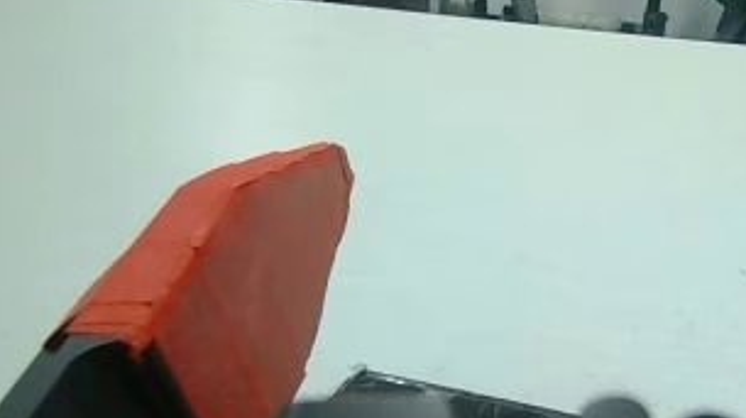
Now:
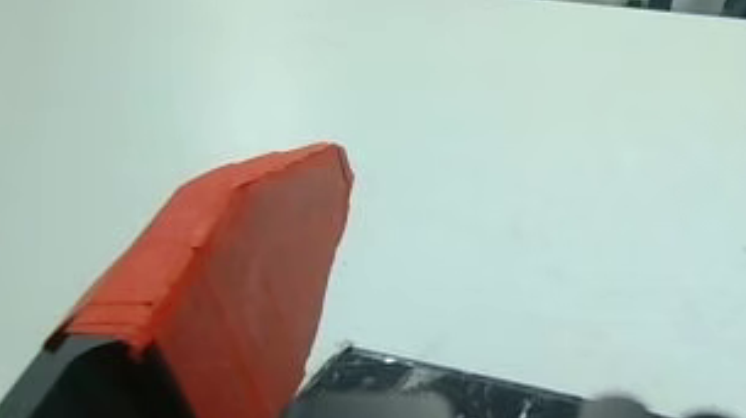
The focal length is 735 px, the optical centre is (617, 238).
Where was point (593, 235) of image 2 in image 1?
[594, 260]
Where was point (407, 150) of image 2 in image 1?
[410, 176]
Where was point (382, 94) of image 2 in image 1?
[385, 121]
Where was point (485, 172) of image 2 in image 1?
[487, 198]
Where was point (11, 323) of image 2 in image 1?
[25, 350]
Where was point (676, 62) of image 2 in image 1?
[672, 87]
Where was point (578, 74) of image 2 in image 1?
[576, 100]
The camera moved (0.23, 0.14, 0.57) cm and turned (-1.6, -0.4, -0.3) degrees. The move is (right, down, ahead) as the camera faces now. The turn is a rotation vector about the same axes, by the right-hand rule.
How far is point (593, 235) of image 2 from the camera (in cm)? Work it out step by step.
Same point in image 1: (594, 260)
Lens distortion: small
With the camera's turn undone = (594, 260) rotated by (1.6, 0.4, 0.3) degrees = (599, 239)
Parallax in x = 599 - 593 = 6 px, too small to triangulate
Estimated depth ≈ 27.1 cm
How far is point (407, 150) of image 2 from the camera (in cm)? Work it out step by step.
Same point in image 1: (410, 176)
Lens distortion: small
With the camera's turn undone = (410, 176) rotated by (1.6, 0.4, 0.3) degrees = (415, 154)
Parallax in x = 415 - 407 = 8 px, too small to triangulate
Estimated depth ≈ 31.6 cm
